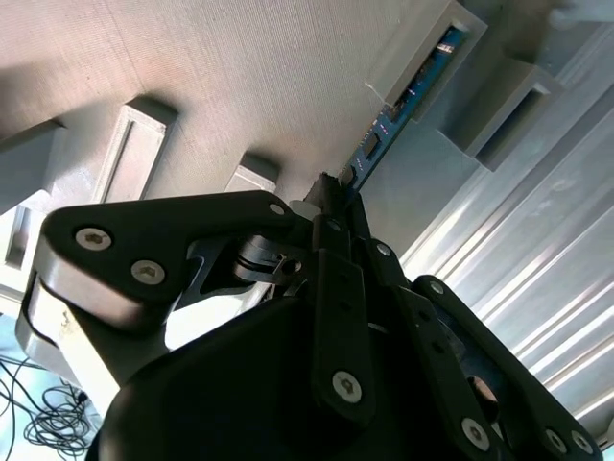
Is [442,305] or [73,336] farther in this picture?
[442,305]

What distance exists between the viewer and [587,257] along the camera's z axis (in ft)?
0.64

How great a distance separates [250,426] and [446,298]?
0.08 m

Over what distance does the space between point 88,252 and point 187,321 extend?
0.15 meters

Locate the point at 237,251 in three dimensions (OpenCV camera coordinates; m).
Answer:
(-0.020, 0.007, 0.111)

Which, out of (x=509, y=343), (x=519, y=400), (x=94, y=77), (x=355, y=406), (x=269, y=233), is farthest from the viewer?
(x=509, y=343)

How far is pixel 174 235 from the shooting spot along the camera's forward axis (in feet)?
0.29

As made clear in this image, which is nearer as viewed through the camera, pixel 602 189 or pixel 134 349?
pixel 134 349

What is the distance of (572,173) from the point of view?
0.558 ft

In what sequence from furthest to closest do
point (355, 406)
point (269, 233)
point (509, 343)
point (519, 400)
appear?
point (509, 343)
point (269, 233)
point (519, 400)
point (355, 406)

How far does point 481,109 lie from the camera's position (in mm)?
138

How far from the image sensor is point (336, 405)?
0.06 meters

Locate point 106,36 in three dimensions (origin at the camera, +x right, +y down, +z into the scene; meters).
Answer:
(-0.073, -0.070, 0.137)

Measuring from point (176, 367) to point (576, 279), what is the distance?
0.709 ft

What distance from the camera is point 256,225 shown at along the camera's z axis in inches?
4.23

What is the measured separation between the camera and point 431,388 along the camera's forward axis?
0.07 metres

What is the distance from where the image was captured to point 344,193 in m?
0.15

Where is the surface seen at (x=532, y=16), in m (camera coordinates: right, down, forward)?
(0.082, -0.076, 0.136)

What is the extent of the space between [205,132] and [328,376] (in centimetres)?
11.8

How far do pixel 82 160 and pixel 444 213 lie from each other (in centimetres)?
16.5

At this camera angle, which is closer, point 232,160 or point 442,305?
point 442,305

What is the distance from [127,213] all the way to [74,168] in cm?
9.8

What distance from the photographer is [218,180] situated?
6.52 inches
